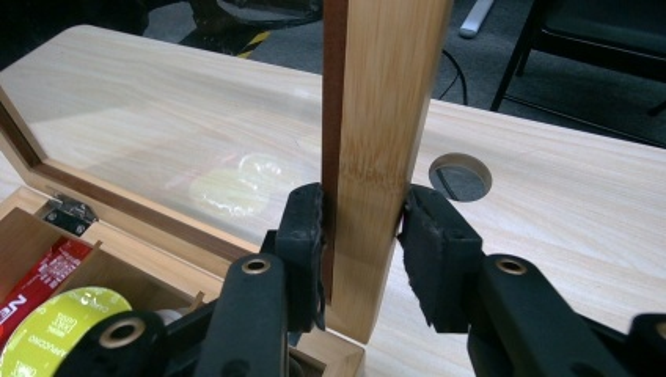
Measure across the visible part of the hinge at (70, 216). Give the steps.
Real size ≈ 1.8 cm
Endpoints: (65, 230), (77, 201)
Size in pixels = √((77 - 65)² + (230 - 201)²) = 31 px
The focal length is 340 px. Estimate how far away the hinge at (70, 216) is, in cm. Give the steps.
Distance = focal length · real size / size in pixels = 340 · 1.8 / 31 = 19.7 cm
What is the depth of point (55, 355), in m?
0.15
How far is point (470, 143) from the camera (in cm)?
29.9
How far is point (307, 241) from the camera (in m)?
0.07
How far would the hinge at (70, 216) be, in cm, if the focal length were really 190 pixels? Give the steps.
Distance = focal length · real size / size in pixels = 190 · 1.8 / 31 = 11.0 cm
